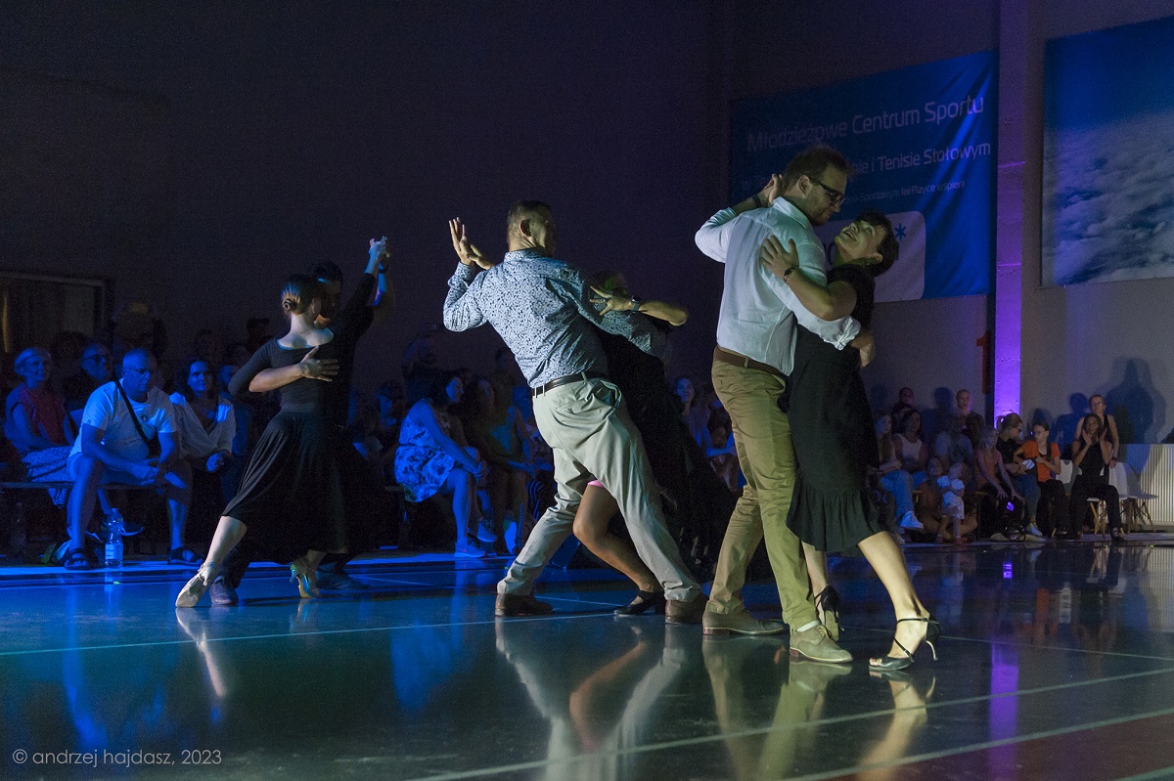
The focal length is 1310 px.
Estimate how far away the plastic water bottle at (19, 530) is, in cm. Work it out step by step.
Opposite edges: (19, 501), (17, 559)
Actual size ≈ 35.6 cm
Apparent size = sqrt((19 - 17)^2 + (559 - 501)^2) = 58 px
Depth = focal length * actual size / apparent size = 1310 * 35.6 / 58 = 804.1 cm
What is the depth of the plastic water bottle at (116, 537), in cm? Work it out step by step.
Opposite edges: (116, 508), (113, 567)
Actual size ≈ 34.6 cm
Apparent size = sqrt((116 - 113)^2 + (567 - 508)^2) = 59 px
Depth = focal length * actual size / apparent size = 1310 * 34.6 / 59 = 768.2 cm
